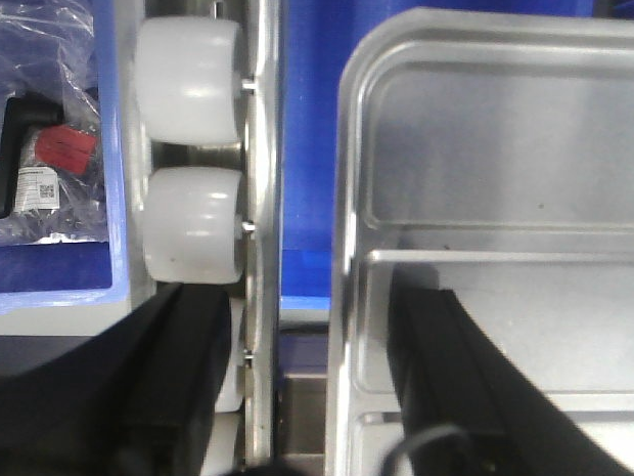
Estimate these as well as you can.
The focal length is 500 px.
- In this picture, how far from the camera is the plastic bag located at <39, 143>, in centimeters?
- 52.8 cm
- How much distance separates the camera from point <196, 316>, in centimeters?
- 10.4 cm
- Is point <246, 67> less than 5.5 cm out from the lens? Yes or no?
- no
- Between point <209, 264> and point <53, 382>, which is further from where the shot was taken?
- point <209, 264>
- What's the additional depth of point <107, 101> compared with point <208, 393>, in centimeters?
- 33.3 cm
